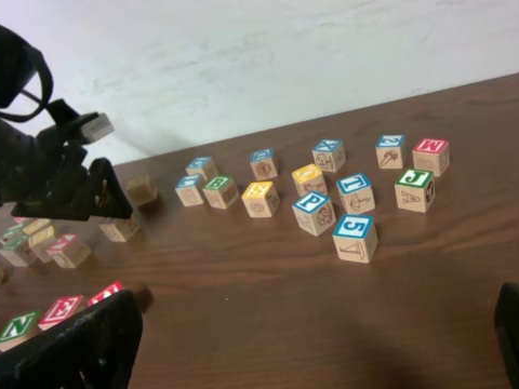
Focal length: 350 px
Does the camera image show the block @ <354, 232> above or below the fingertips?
above

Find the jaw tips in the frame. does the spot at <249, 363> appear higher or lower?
lower

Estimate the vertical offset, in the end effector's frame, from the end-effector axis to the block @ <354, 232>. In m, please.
down by 0.086 m

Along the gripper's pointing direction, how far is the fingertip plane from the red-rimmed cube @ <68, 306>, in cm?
17.4 cm

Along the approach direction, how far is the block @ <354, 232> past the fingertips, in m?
0.189 m

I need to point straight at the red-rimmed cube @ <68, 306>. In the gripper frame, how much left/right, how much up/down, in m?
left by 0.224 m and down by 0.157 m

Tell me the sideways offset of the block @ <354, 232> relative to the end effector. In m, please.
right by 0.036 m

